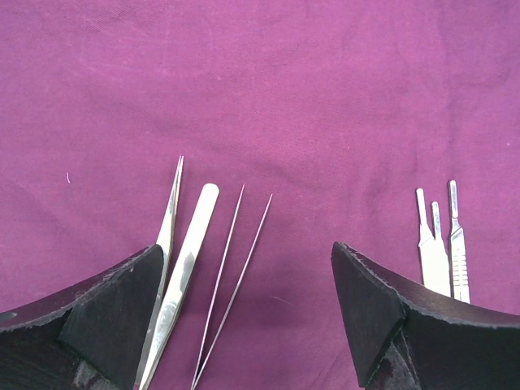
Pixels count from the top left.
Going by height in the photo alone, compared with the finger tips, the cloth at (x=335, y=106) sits higher.
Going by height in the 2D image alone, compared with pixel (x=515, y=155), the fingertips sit lower.
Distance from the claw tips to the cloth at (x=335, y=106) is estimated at 10.4 centimetres.
